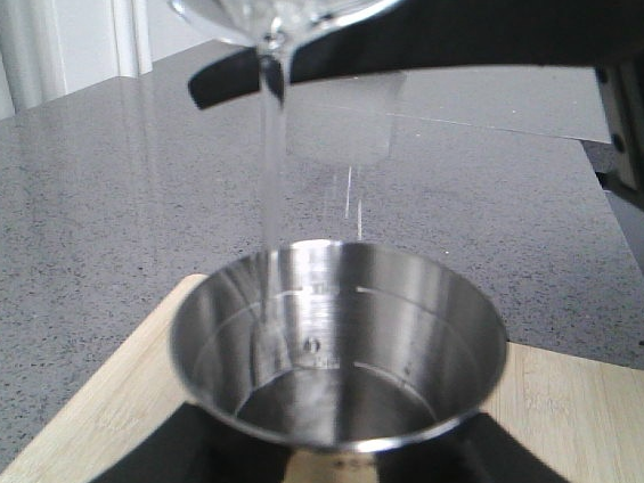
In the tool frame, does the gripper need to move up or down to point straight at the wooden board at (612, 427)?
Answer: Down.
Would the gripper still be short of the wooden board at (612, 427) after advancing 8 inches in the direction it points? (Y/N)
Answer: N.
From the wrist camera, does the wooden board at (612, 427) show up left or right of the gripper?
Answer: Right.
